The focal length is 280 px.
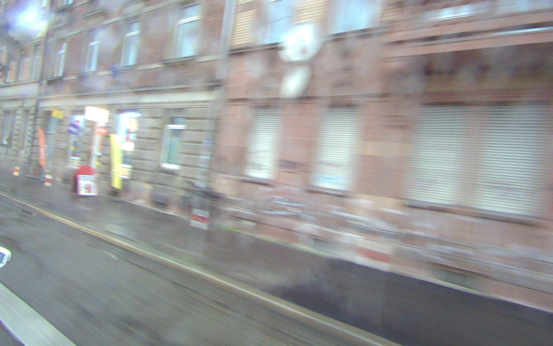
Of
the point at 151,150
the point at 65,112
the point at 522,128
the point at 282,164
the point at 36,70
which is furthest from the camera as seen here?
the point at 36,70

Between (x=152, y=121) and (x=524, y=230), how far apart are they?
33.9 feet

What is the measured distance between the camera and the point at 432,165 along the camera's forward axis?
5.75 m

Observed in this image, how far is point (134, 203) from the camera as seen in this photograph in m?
10.1

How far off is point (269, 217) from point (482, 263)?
4417 mm

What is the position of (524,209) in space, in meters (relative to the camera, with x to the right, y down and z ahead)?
(4.31, 0.49, 4.96)

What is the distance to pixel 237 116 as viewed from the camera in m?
8.03

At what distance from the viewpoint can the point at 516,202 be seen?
5047mm

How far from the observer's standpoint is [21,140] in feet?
52.9

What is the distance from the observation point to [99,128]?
36.8ft

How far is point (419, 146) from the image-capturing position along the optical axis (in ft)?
19.3

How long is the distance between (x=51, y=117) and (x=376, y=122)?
16.4 metres

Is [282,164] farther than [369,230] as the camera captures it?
Yes

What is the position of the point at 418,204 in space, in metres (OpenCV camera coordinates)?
(2.77, 0.45, 5.60)

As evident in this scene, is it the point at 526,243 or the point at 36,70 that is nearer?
the point at 526,243

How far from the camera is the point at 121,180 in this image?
10740mm

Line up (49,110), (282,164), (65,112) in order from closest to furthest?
(282,164), (65,112), (49,110)

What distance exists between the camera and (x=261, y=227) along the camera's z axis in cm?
720

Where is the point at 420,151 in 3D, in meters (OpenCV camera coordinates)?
(2.95, -0.58, 5.88)

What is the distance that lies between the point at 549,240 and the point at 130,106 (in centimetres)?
1229

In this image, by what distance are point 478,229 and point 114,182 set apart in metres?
10.7

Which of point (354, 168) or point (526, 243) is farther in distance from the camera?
point (354, 168)

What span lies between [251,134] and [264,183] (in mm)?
1550
